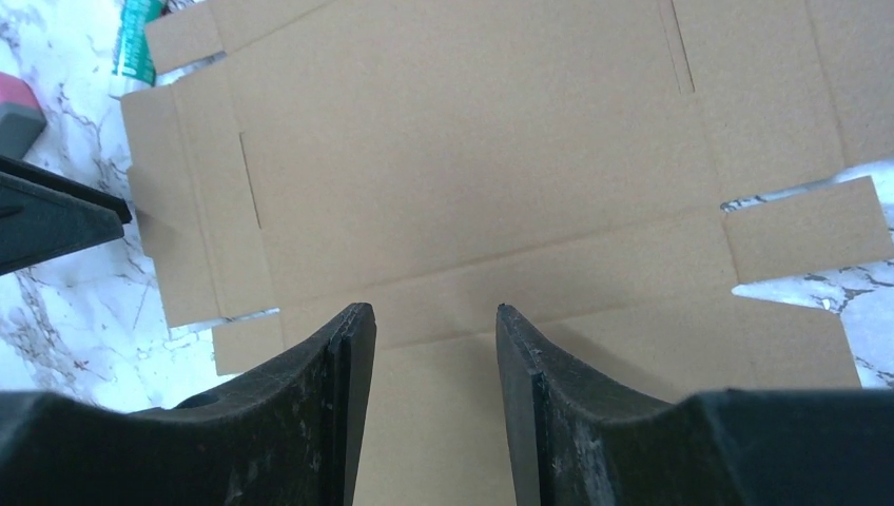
**Does a forward translation of 6.9 inches leave the gripper's fingertips short of the point level with the box near (x=435, y=158)?
[1] No [2] Yes**
[1]

**In image coordinates, must the box near (x=435, y=158) move up or down to reach the green glue stick near (x=135, y=69)?
[1] down [2] up**
[2]

**Given the box near (x=435, y=158), is the green glue stick near (x=135, y=69) left or right of it in the image?
[1] right [2] left**
[2]

